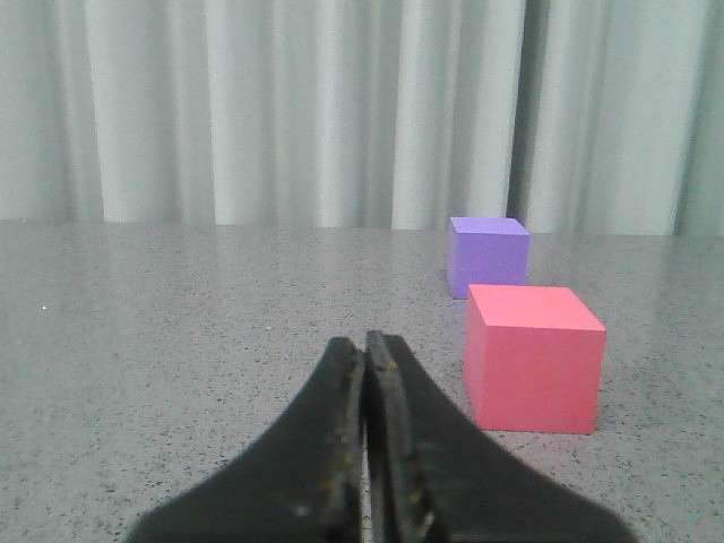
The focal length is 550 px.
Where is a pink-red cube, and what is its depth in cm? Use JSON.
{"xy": [534, 338], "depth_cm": 28.0}
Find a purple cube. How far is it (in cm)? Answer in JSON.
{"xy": [489, 246], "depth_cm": 46.8}
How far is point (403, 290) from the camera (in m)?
0.499
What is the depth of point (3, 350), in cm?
37.7
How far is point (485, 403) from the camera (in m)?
0.294
